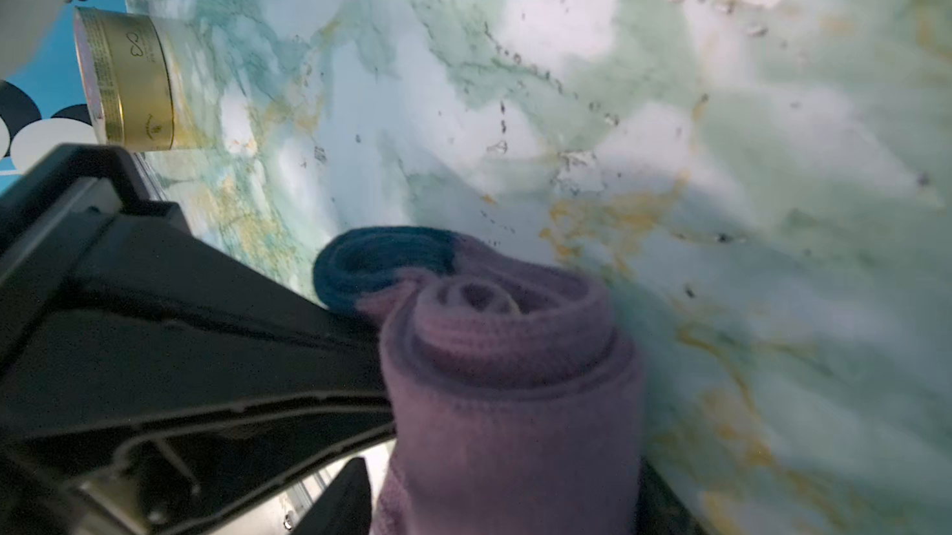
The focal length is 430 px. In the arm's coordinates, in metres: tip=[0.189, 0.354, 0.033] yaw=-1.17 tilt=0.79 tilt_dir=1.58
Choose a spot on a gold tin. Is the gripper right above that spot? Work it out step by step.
Gold tin: at (122, 63)
Going straight down, the gripper lands at: (553, 427)
Error right in the image ≈ -0.348 m
Error up in the image ≈ 0.119 m
Image right, in the arm's axes = (cos(yaw), sin(yaw)) = (cos(-1.17), sin(-1.17)) = (0.390, -0.921)
Image up, in the arm's axes = (-sin(yaw), cos(yaw)) = (0.921, 0.390)
Move = error right × image right + error up × image up = -0.348 × (0.390, -0.921) + 0.119 × (0.921, 0.390) = (-0.026, 0.367) m
Goal = tip + move = (0.189, 0.354) + (-0.026, 0.367) = (0.163, 0.721) m
Length of the move = √((-0.026)² + 0.367²) = 0.368 m
Lined up (within 0.02 m)? 0.368 ≥ 0.02, so no
